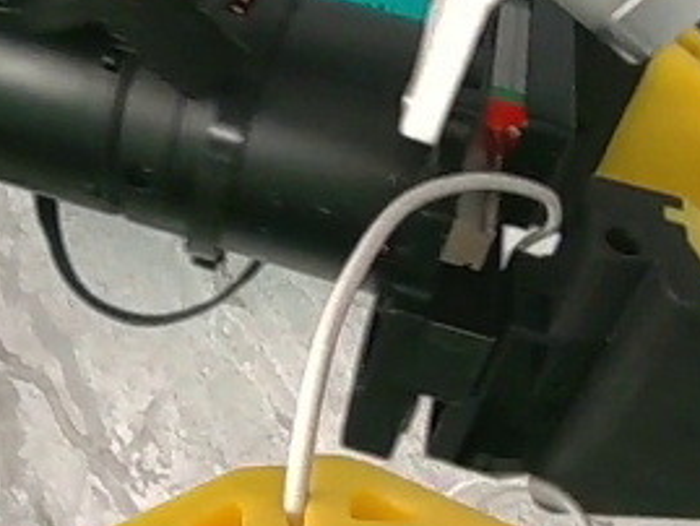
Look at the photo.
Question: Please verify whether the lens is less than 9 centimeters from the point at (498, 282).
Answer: No.

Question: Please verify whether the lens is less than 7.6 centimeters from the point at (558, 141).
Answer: No.

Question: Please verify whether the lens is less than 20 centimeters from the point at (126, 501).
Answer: No.

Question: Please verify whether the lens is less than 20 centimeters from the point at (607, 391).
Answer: Yes.

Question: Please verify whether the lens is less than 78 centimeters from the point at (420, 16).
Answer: Yes.

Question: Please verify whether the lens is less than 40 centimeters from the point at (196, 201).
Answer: Yes.

